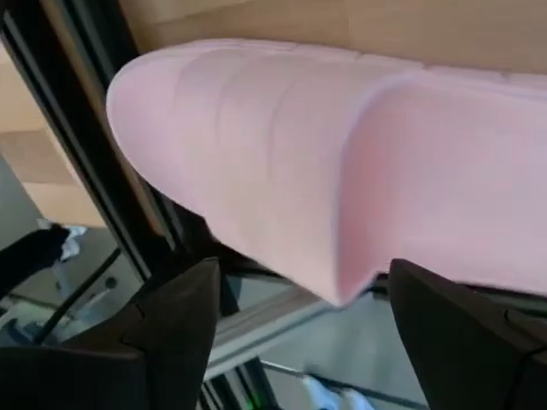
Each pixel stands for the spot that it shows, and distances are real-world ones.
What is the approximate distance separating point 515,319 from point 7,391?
77 millimetres

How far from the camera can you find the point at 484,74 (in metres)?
0.133

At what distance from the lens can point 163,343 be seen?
6.7 centimetres

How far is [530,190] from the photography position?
144 mm

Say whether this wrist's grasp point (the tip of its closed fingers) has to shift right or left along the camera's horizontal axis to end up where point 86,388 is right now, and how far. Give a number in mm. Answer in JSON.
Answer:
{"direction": "left", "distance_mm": 30}

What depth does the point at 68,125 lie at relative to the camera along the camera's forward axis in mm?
217

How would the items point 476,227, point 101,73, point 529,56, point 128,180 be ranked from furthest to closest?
1. point 128,180
2. point 101,73
3. point 476,227
4. point 529,56

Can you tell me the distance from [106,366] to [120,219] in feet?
0.713

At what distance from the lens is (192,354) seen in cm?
8.3

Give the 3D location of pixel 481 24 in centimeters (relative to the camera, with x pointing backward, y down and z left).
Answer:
(-12.8, -6.2, -7.1)

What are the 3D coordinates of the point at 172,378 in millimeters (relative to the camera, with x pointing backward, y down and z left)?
(-72, 35, 20)

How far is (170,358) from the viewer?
71 millimetres

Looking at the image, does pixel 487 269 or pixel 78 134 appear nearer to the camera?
pixel 487 269

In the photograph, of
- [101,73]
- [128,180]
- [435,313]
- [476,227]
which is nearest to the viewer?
[435,313]

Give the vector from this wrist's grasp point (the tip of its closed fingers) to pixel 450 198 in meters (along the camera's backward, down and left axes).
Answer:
(-0.047, -0.023, -0.068)

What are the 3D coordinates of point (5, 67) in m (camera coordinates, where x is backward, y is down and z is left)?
(-0.223, -0.086, 0.168)

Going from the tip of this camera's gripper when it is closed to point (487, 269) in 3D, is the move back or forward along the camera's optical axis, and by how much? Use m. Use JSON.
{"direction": "forward", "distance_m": 0.059}

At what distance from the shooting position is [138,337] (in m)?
0.061

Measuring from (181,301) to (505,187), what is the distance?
133 mm

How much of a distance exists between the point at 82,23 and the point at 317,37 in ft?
0.389

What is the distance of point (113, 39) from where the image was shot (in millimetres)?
184

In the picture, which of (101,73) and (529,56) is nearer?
(529,56)

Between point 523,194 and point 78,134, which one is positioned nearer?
point 523,194

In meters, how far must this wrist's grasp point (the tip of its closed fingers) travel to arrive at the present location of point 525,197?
0.101

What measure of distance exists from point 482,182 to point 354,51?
0.073 meters

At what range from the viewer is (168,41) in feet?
0.589
